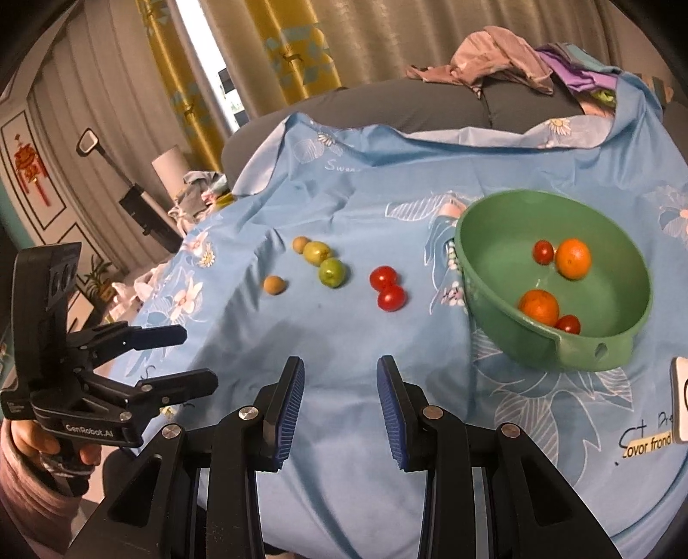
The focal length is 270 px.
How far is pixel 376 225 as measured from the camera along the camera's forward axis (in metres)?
0.369

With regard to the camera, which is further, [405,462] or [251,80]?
[251,80]

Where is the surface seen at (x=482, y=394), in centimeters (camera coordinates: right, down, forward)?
(11.2, 8.0, 18.1)

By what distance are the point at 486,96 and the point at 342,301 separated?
593 mm

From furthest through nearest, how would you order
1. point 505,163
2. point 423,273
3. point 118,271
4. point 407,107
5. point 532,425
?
point 118,271
point 407,107
point 505,163
point 423,273
point 532,425

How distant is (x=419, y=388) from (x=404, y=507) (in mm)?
127

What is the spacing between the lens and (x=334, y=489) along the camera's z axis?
164 millimetres

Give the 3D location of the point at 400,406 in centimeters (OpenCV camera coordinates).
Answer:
(2.0, 3.8, 8.2)

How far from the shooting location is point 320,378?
243 millimetres

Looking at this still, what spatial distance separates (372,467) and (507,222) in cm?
28.2

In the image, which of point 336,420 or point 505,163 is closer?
point 336,420

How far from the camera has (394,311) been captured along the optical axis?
0.899 ft

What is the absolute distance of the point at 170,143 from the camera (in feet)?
3.293

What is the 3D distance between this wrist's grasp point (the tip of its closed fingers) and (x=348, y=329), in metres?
0.148

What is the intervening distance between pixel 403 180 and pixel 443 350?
1.255 ft

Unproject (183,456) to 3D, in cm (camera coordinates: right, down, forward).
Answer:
(-4.6, 4.6, 5.6)

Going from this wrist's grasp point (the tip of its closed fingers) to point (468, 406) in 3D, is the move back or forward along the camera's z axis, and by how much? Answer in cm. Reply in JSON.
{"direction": "forward", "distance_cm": 3.2}

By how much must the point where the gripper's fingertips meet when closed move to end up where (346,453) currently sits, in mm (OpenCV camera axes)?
(2, 88, 53)

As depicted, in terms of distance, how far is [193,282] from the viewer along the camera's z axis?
1.432 ft

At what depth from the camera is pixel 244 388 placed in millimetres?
249

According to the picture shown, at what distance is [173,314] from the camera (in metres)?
0.397

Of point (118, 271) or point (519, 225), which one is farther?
point (118, 271)

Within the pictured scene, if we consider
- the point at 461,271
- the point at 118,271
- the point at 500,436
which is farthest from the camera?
the point at 118,271

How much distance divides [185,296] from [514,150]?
29.03 inches

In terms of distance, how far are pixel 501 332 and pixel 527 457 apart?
0.462ft

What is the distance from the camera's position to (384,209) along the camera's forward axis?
1.189 feet

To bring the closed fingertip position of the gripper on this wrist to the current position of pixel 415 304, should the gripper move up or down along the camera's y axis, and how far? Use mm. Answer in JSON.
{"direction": "up", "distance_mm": 27}
